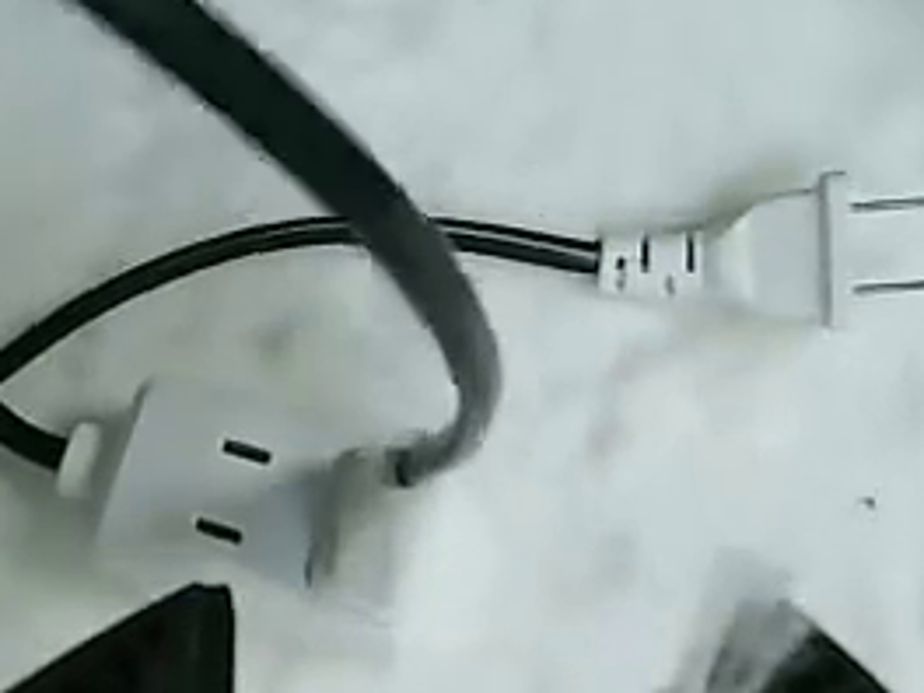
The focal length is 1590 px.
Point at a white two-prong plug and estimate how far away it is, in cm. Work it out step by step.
Pixel: (792, 257)
Endpoints: (777, 194), (777, 320)
Apparent size = 320 − 194 = 126 px
Actual size ≈ 1.9 cm
Distance = focal length × actual size ÷ apparent size = 1590 × 1.9 ÷ 126 = 24.0 cm
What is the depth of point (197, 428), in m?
0.24
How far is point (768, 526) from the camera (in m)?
0.24
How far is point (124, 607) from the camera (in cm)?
23.5
